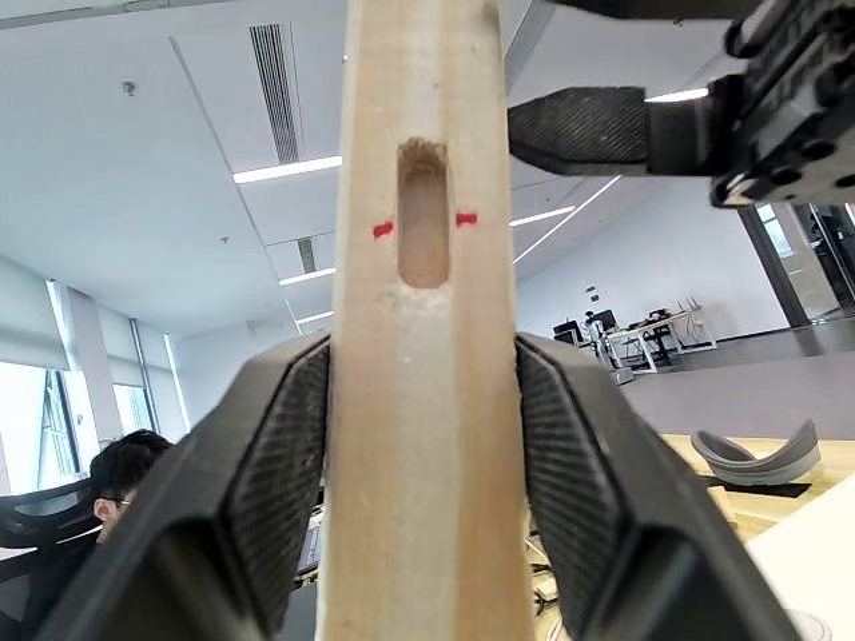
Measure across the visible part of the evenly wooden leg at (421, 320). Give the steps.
Physical span ≈ 3.7 cm
Opposite edges: (335, 320), (513, 320)
Apparent span = 513 − 335 = 178 px
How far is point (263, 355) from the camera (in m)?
0.077
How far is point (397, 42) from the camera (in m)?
0.098
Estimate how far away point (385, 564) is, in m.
0.074
